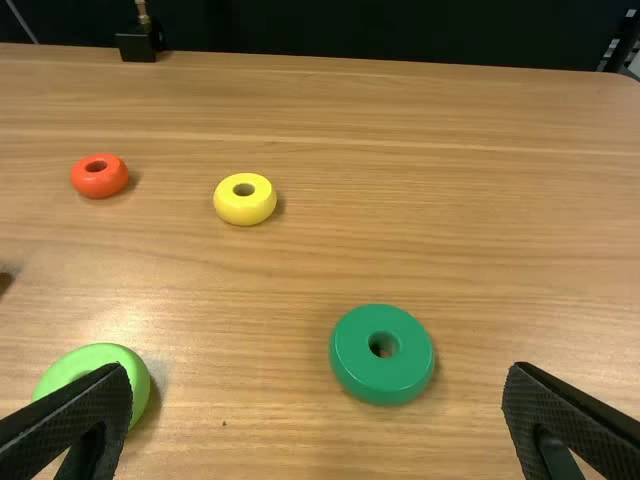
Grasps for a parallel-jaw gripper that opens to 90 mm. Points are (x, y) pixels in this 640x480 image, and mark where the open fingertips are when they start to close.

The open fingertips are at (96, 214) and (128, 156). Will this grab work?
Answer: Yes

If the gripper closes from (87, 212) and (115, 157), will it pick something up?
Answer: Yes

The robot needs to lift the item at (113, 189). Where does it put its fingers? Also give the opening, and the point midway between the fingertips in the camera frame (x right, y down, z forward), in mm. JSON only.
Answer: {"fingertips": [[61, 195], [142, 171]], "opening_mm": 65, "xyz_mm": [-177, -50, 324]}

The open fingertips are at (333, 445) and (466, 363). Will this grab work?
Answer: No

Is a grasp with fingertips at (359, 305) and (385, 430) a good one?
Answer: Yes

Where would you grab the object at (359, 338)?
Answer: [[313, 336], [448, 386]]

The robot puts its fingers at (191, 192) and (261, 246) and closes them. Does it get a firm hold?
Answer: No

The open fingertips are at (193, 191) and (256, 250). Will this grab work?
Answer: No

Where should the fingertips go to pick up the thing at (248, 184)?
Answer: [[202, 209], [289, 201]]

